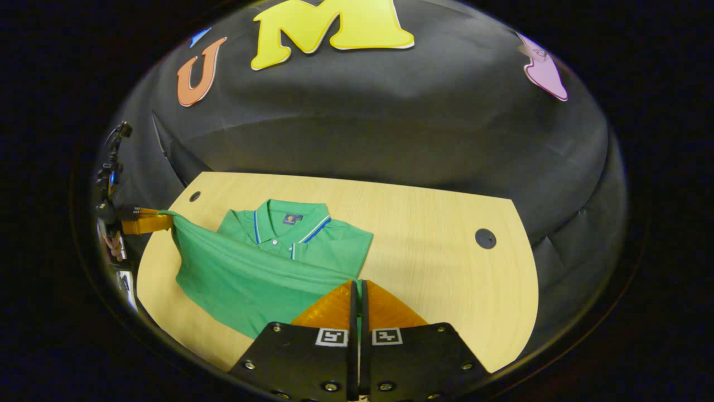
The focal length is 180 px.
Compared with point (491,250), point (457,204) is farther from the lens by 0.103 m.
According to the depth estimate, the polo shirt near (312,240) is 0.326 m from the camera.
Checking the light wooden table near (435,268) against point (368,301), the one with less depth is point (368,301).
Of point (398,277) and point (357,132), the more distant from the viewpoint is point (357,132).
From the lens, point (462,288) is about 0.235 m away.
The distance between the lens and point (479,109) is 0.238 m.
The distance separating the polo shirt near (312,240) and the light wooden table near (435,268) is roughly 0.231 m.
